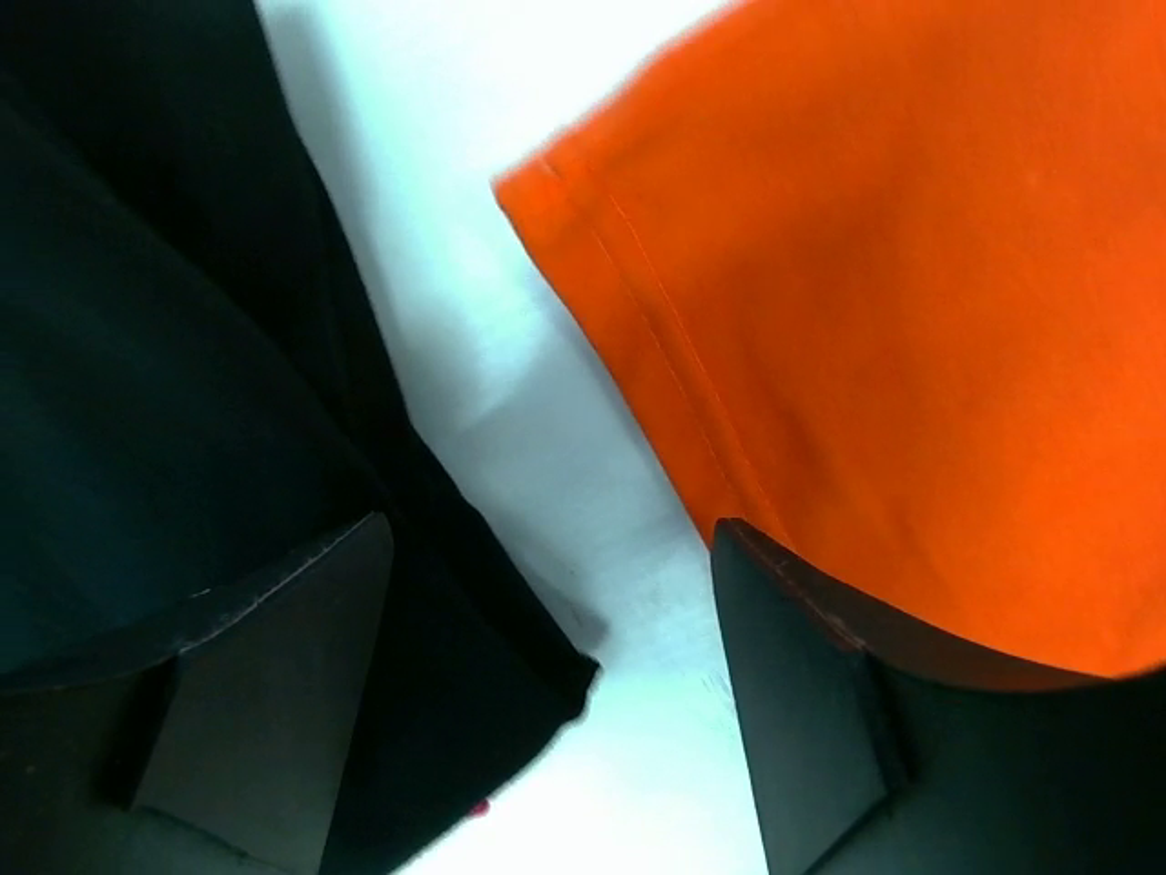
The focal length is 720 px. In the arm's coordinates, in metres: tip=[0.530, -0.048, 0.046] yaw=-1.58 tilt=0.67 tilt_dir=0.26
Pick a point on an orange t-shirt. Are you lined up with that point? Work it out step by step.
Orange t-shirt: pixel (851, 245)
Where the gripper would land if lowered straight down: (569, 503)
Error right in the image ~ 0.056 m
Error up in the image ~ 0.058 m
Image right, in the arm's axes = (cos(yaw), sin(yaw)) = (cos(-1.58), sin(-1.58)) = (-0.009, -1.000)
Image up, in the arm's axes = (-sin(yaw), cos(yaw)) = (1.000, -0.009)
Move = error right * image right + error up * image up = 0.056 * (-0.009, -1.000) + 0.058 * (1.000, -0.009) = (0.057, -0.057) m
Goal = tip + move = (0.530, -0.048) + (0.057, -0.057) = (0.587, -0.105) m
Length of the move = sqrt(0.057**2 + (-0.057)**2) = 0.081 m
Lined up (within 0.02 m)? 0.081 >= 0.02, so no
